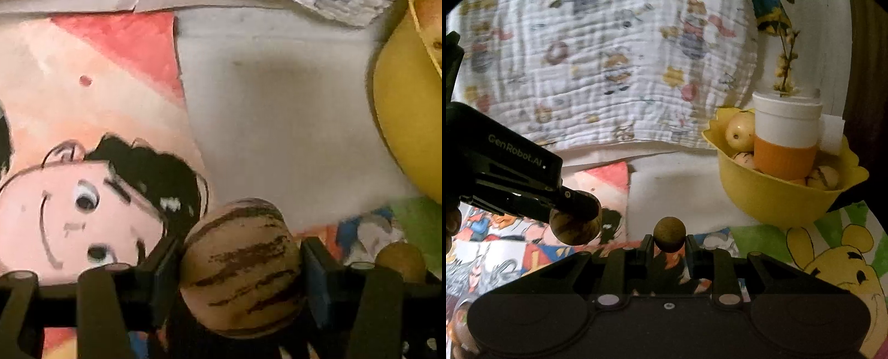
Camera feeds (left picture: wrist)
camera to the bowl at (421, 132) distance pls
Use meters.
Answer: around 0.272 meters
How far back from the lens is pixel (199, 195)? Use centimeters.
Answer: around 25.6 centimeters
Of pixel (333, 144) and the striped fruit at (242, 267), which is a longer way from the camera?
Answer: pixel (333, 144)
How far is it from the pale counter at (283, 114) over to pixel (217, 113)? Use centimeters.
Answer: around 5.0 centimeters
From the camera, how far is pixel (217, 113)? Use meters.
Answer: around 0.283 meters
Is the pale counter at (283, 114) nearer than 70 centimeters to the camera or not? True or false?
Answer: true
